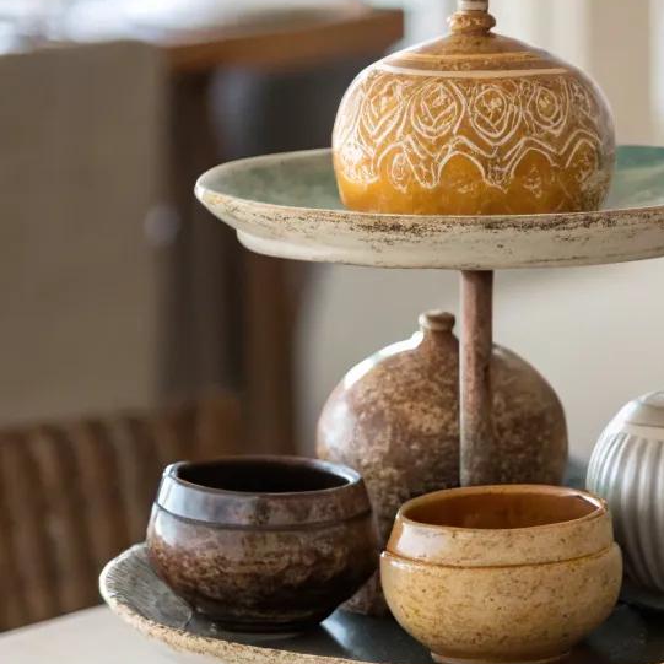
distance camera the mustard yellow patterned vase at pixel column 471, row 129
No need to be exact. It's about 178 cm away.
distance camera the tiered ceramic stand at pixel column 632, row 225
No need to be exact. It's about 175 cm away.
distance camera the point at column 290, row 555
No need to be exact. It's about 176 cm away.
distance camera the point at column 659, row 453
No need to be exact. It's about 182 cm away.
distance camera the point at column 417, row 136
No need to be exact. It's about 179 cm away.
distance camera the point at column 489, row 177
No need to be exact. It's about 178 cm away.
